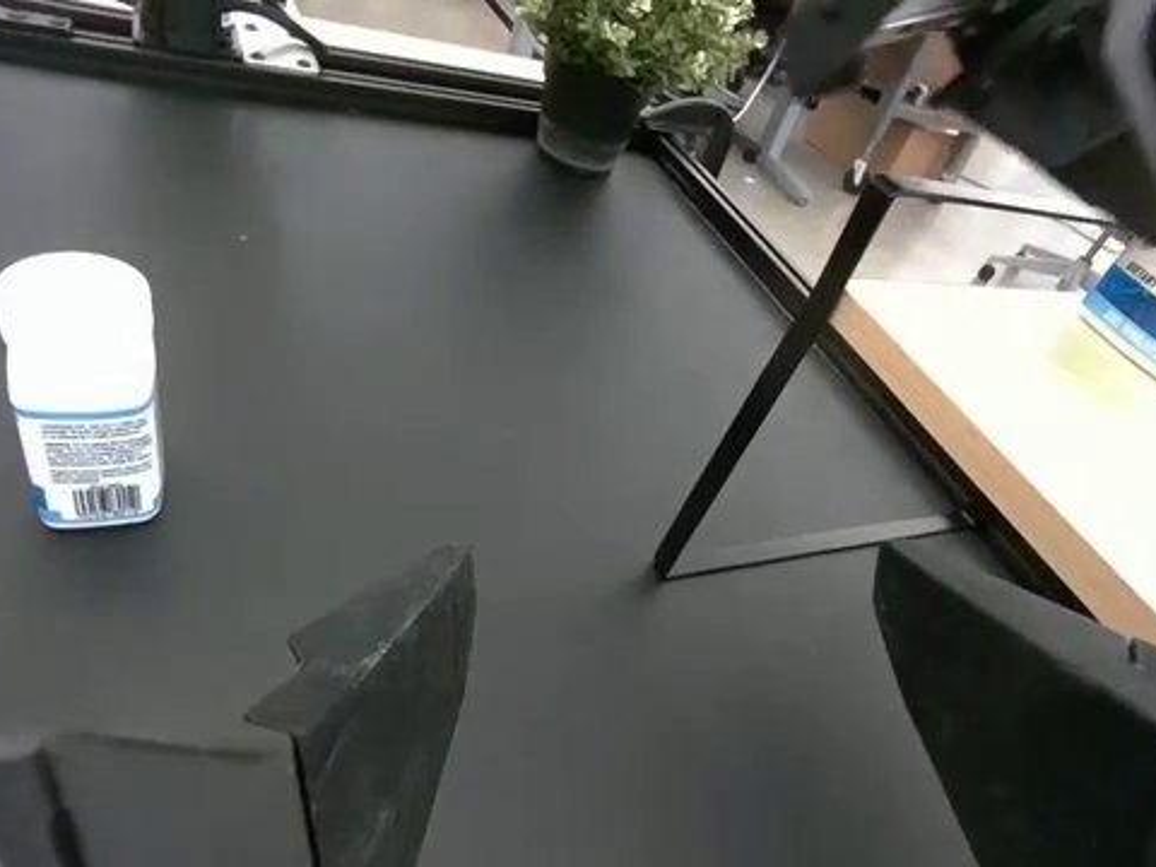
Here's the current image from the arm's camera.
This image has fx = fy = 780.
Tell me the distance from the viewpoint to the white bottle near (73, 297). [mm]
about 225 millimetres
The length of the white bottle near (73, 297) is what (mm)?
about 91 millimetres
